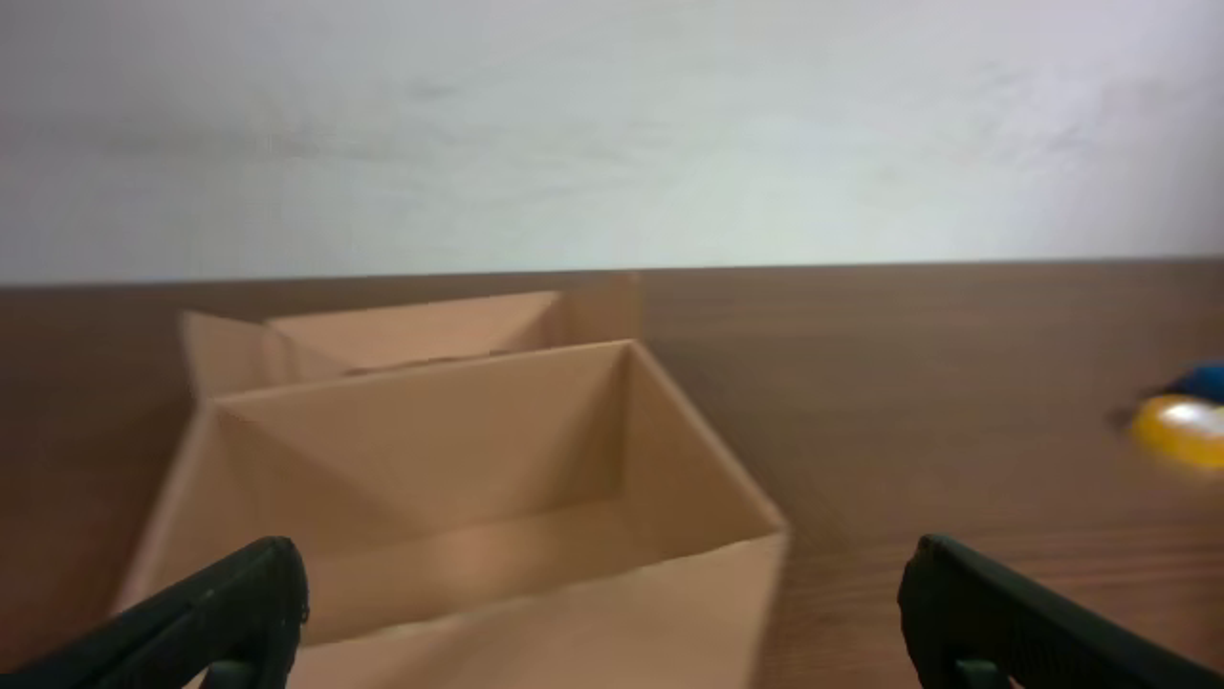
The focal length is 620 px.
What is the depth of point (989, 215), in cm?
68.3
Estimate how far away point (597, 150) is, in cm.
58.2
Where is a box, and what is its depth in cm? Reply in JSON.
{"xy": [528, 519], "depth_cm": 33.5}
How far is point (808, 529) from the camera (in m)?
0.338
